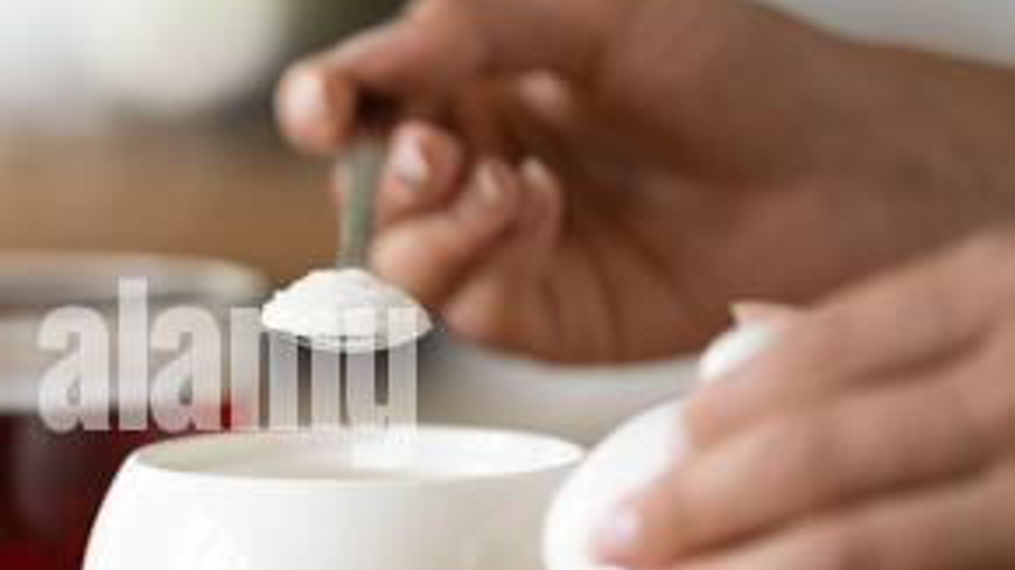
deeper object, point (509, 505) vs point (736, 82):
point (736, 82)
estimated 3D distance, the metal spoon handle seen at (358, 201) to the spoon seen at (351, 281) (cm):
10.7
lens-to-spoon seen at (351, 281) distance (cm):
73.7
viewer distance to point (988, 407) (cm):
63.6
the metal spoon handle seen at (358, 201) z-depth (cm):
84.3
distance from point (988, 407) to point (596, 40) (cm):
29.3
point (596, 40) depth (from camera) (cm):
91.6
